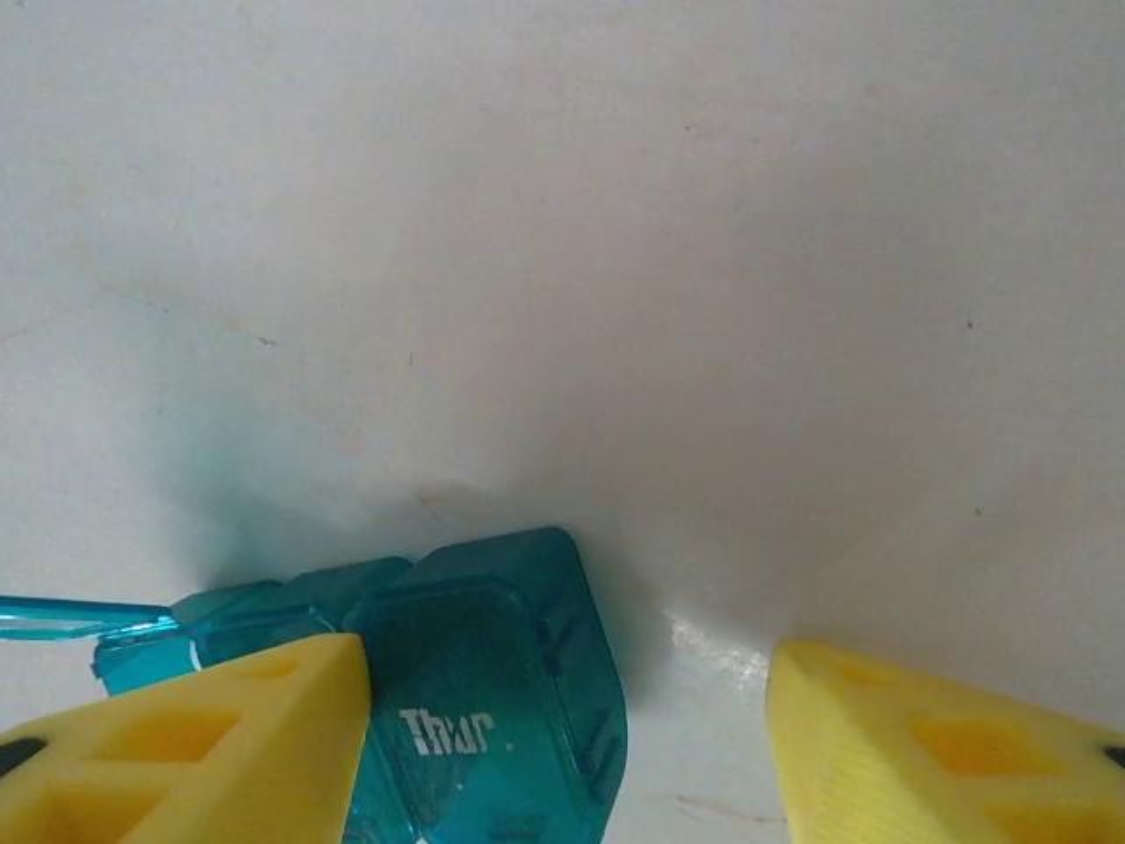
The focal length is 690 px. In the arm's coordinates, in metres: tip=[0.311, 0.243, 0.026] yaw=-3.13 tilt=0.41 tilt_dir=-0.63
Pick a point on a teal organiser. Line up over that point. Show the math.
Teal organiser: pixel (498, 730)
Going straight down, the gripper lands at: (569, 669)
Error right in the image: about -0.006 m
Error up in the image: about -0.004 m
Image right, in the arm's axes = (cos(yaw), sin(yaw)) = (cos(-3.13), sin(-3.13)) = (-1.000, -0.012)
Image up, in the arm's axes = (-sin(yaw), cos(yaw)) = (0.012, -1.000)
Move = error right * image right + error up * image up = -0.006 * (-1.000, -0.012) + (-0.004) * (0.012, -1.000) = (0.006, 0.004) m
New position = tip + move = (0.311, 0.243) + (0.006, 0.004) = (0.317, 0.247) m
Length of the move = sqrt(0.006^2 + 0.004^2) = 0.007 m
Lined up to begin with (within 0.02 m)? 0.007 < 0.02, so yes
